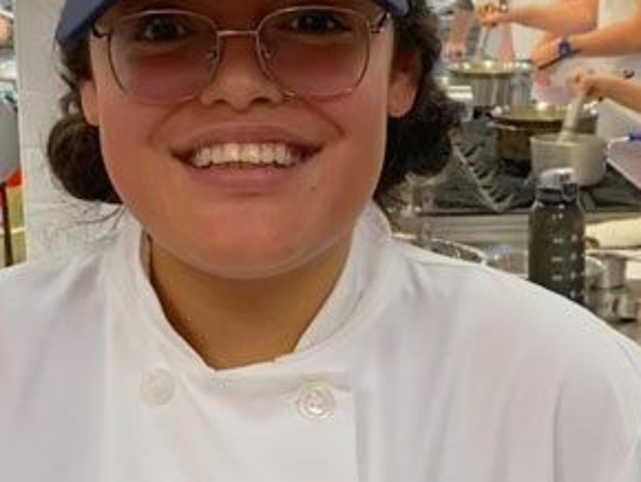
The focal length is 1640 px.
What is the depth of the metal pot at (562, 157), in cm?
332.8
